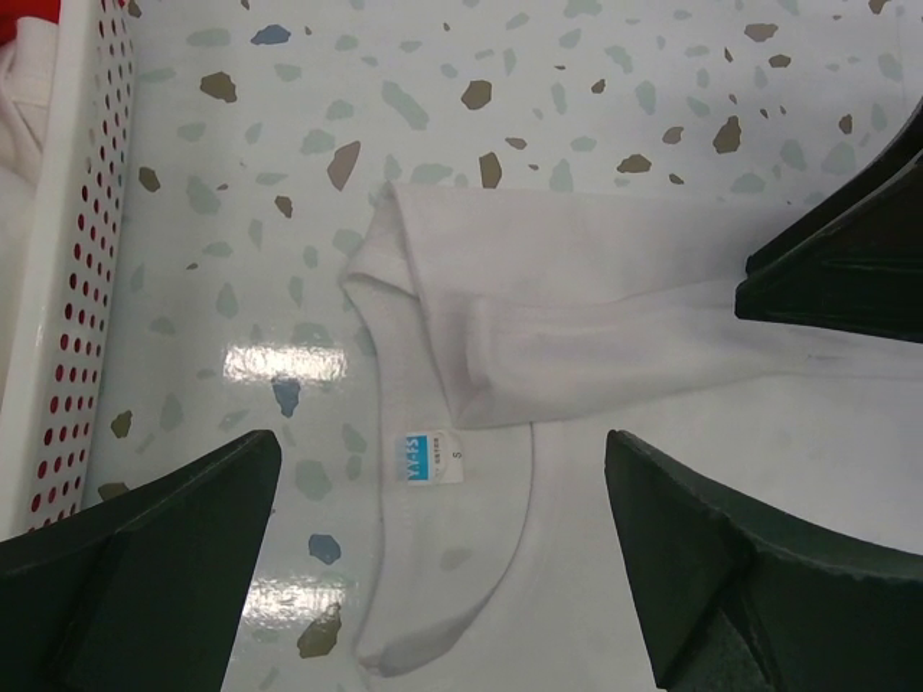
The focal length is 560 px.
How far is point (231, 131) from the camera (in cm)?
27.7
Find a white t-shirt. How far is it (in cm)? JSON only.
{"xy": [540, 320], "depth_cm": 28.0}
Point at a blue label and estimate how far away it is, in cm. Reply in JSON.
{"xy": [418, 446], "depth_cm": 26.5}
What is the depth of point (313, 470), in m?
0.26
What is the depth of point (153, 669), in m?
0.09
